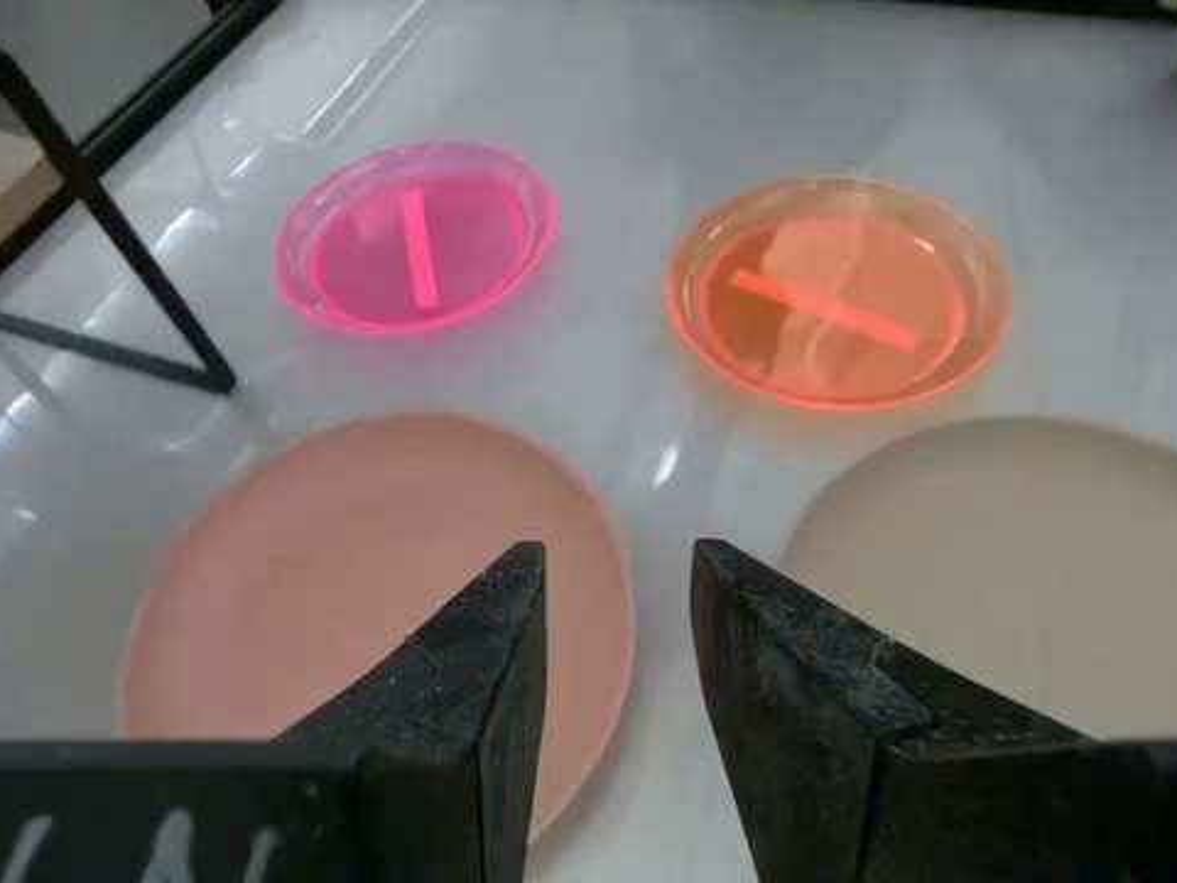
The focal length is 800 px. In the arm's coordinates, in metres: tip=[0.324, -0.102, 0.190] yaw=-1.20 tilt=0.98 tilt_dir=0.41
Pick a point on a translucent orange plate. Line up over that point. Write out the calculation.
Translucent orange plate: pixel (839, 283)
Going straight down, the gripper lands at: (615, 843)
Gap right in the picture: about 0.125 m
Gap up in the picture: about 0.251 m
Picture right, in the arm's axes = (cos(yaw), sin(yaw)) = (cos(-1.20), sin(-1.20)) = (0.362, -0.932)
Picture up, in the arm's axes = (-sin(yaw), cos(yaw)) = (0.932, 0.362)
Move = gap right * picture right + gap up * picture up = 0.125 * (0.362, -0.932) + 0.251 * (0.932, 0.362) = (0.279, -0.026) m
Goal = tip + move = (0.324, -0.102) + (0.279, -0.026) = (0.603, -0.128) m
Distance to move = sqrt(0.279^2 + (-0.026)^2) = 0.280 m
Lined up already (within 0.02 m)? 0.280 >= 0.02, so no
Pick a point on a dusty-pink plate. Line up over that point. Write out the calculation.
Dusty-pink plate: pixel (354, 531)
Going straight down, the gripper lands at: (615, 843)
Gap right in the picture: about -0.104 m
Gap up in the picture: about 0.123 m
Picture right, in the arm's axes = (cos(yaw), sin(yaw)) = (cos(-1.20), sin(-1.20)) = (0.362, -0.932)
Picture up, in the arm's axes = (-sin(yaw), cos(yaw)) = (0.932, 0.362)
Move = gap right * picture right + gap up * picture up = -0.104 * (0.362, -0.932) + 0.123 * (0.932, 0.362) = (0.077, 0.141) m
Goal = tip + move = (0.324, -0.102) + (0.077, 0.141) = (0.401, 0.039) m
Distance to move = sqrt(0.077^2 + 0.141^2) = 0.161 m
Lined up already (within 0.02 m)? 0.161 >= 0.02, so no
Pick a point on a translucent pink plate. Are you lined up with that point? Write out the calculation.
Translucent pink plate: pixel (413, 241)
Going straight down, the gripper lands at: (615, 843)
Gap right in the picture: about -0.097 m
Gap up in the picture: about 0.313 m
Picture right, in the arm's axes = (cos(yaw), sin(yaw)) = (cos(-1.20), sin(-1.20)) = (0.362, -0.932)
Picture up, in the arm's axes = (-sin(yaw), cos(yaw)) = (0.932, 0.362)
Move = gap right * picture right + gap up * picture up = -0.097 * (0.362, -0.932) + 0.313 * (0.932, 0.362) = (0.257, 0.204) m
Goal = tip + move = (0.324, -0.102) + (0.257, 0.204) = (0.581, 0.102) m
Distance to move = sqrt(0.257^2 + 0.204^2) = 0.328 m
Lined up (within 0.02 m)? 0.328 >= 0.02, so no
